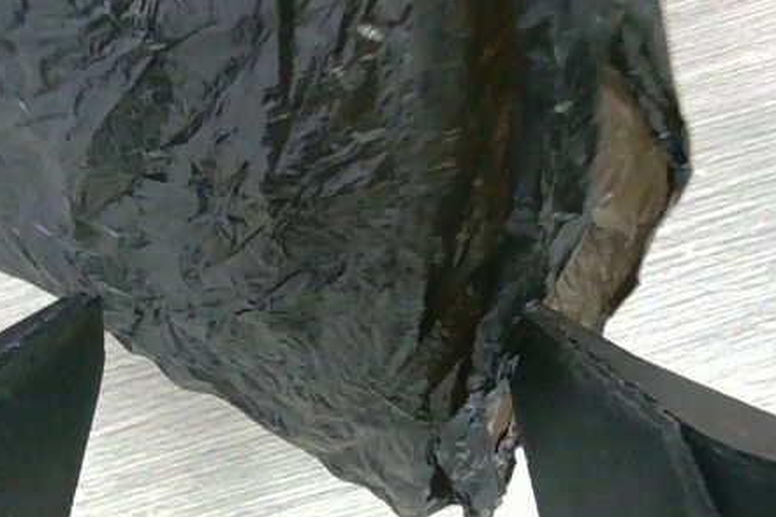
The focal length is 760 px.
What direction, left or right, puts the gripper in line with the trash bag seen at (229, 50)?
Left
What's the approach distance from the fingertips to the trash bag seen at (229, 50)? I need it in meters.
0.011 meters
